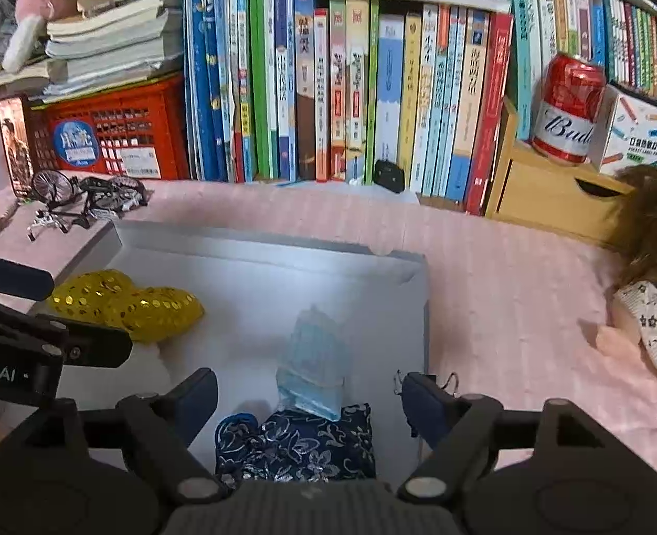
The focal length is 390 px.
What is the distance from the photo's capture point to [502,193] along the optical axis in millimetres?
405

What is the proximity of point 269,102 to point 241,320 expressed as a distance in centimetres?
26.8

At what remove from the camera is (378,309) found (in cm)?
30.0

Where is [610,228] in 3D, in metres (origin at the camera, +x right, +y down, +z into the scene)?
(0.332, -0.049, 0.373)

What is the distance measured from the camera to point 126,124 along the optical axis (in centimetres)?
42.4

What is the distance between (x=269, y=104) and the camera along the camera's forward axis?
425 millimetres

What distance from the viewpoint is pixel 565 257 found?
367 mm

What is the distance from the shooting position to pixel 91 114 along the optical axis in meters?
0.422

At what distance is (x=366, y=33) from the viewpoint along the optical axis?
1.185 feet

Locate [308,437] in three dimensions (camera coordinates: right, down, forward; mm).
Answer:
(-10, 88, 190)

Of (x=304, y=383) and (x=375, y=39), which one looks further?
(x=375, y=39)

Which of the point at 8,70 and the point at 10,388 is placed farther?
the point at 8,70

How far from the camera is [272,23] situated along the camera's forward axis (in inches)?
14.26

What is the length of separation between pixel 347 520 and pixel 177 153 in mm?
474

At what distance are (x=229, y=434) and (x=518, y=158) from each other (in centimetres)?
37.5

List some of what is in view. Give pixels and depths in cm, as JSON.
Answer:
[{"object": "pale blue pleated face mask", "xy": [316, 367], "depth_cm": 22.2}, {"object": "dark navy floral fabric pouch", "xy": [297, 443], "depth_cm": 18.8}]

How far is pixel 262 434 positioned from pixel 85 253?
243 mm
